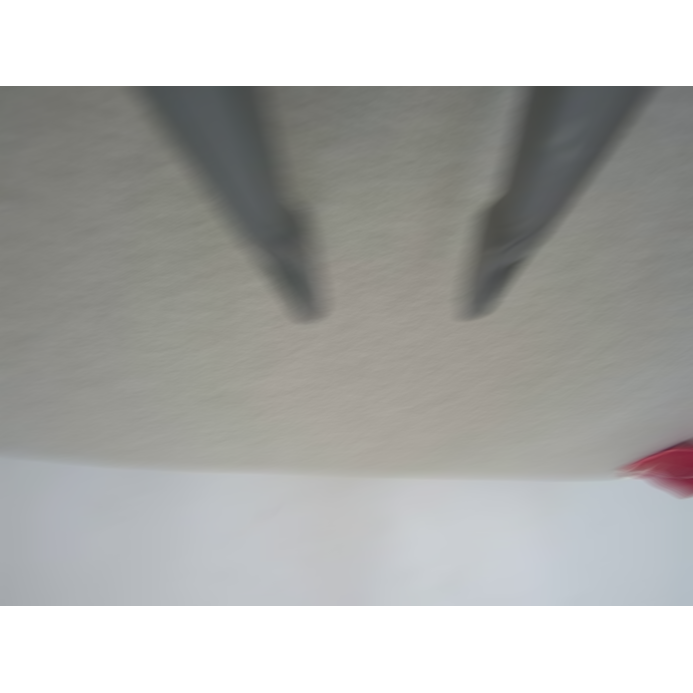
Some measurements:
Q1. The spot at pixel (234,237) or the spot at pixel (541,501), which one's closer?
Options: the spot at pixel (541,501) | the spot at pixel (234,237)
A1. the spot at pixel (234,237)

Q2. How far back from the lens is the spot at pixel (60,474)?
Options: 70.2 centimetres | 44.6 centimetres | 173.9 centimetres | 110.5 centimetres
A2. 44.6 centimetres

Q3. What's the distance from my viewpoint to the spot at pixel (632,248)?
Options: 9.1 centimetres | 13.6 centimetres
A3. 13.6 centimetres

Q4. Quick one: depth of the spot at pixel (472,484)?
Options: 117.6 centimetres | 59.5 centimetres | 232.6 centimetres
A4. 59.5 centimetres

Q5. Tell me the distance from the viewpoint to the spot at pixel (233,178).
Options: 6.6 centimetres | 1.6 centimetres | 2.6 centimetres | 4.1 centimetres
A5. 6.6 centimetres

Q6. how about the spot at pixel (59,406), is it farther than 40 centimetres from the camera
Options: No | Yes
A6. No

